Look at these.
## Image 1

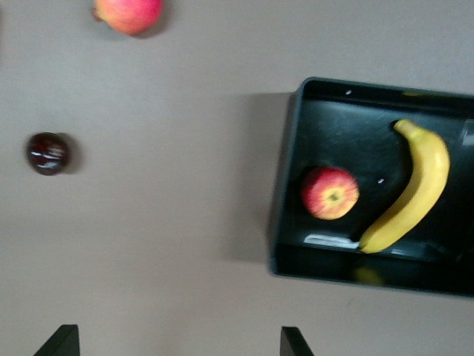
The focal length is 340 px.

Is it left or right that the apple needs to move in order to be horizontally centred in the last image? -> Left.
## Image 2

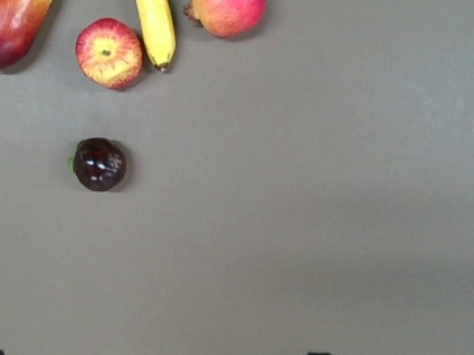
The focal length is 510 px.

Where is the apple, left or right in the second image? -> Left.
